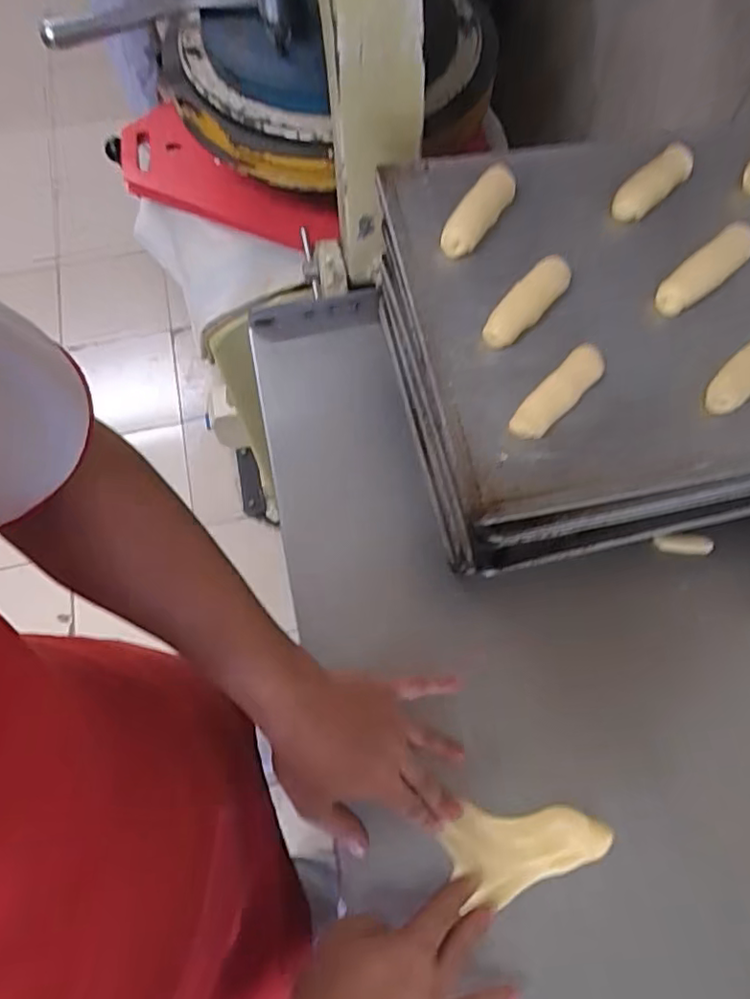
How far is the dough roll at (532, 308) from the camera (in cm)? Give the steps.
Endpoints: (565, 261), (487, 346)
Actual size ≈ 8.9 cm
Size in pixels = sqrt((565 - 487)^2 + (346 - 261)^2) = 115 px
Focal length ≈ 600 px
Depth = focal length * actual size / size in pixels = 600 * 8.9 / 115 = 46.4 cm
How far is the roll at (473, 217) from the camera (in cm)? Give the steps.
Endpoints: (510, 170), (444, 254)
Actual size ≈ 8.8 cm
Size in pixels = sqrt((510 - 444)^2 + (254 - 170)^2) = 107 px
Depth = focal length * actual size / size in pixels = 600 * 8.8 / 107 = 49.3 cm
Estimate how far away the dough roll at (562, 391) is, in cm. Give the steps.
Endpoints: (600, 351), (516, 436)
Actual size ≈ 8.7 cm
Size in pixels = sqrt((600 - 516)^2 + (436 - 351)^2) = 120 px
Depth = focal length * actual size / size in pixels = 600 * 8.7 / 120 = 43.5 cm
